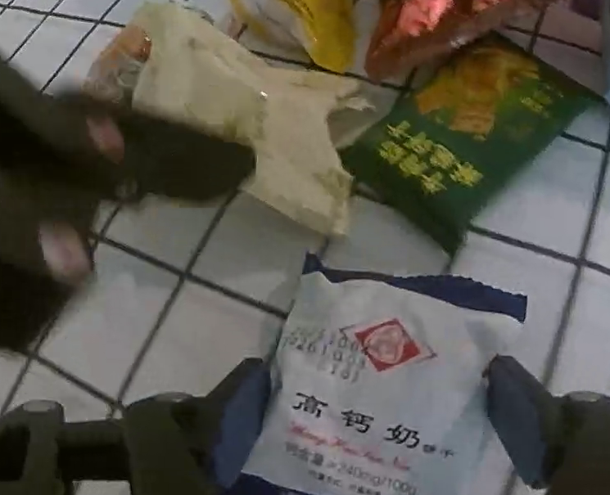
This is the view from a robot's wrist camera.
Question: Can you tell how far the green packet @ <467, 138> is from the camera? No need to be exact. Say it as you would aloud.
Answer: Nineteen centimetres.

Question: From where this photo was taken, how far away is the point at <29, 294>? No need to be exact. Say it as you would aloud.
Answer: Seven centimetres.

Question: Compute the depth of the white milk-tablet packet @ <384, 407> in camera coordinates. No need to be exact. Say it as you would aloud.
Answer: Thirteen centimetres.

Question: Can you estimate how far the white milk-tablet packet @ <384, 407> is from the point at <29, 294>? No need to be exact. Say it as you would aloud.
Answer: Nine centimetres.

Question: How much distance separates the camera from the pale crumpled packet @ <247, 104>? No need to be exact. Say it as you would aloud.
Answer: Seventeen centimetres.

